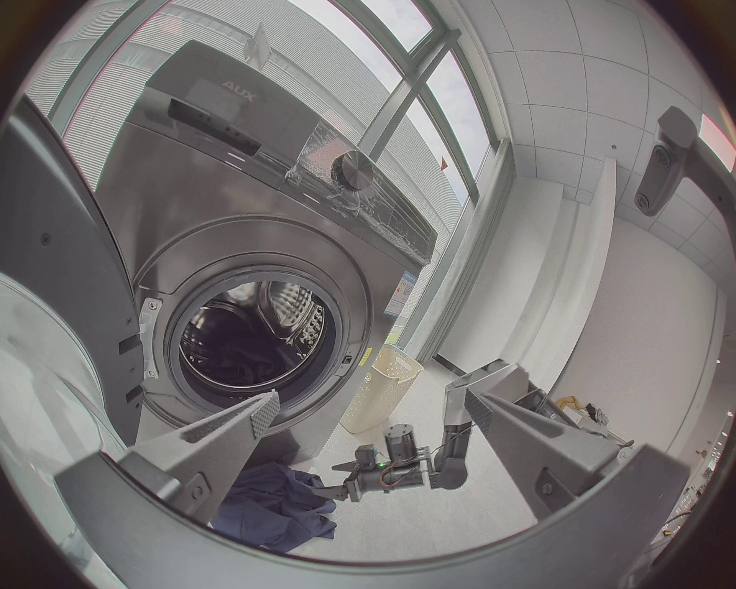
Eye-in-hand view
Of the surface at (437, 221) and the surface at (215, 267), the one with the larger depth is the surface at (437, 221).
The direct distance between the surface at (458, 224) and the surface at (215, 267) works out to 2.26 m.
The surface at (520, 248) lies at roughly 2.00 m from the camera.
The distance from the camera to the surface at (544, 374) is 1.70 m.
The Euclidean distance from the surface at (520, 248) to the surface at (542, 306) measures 0.72 m.
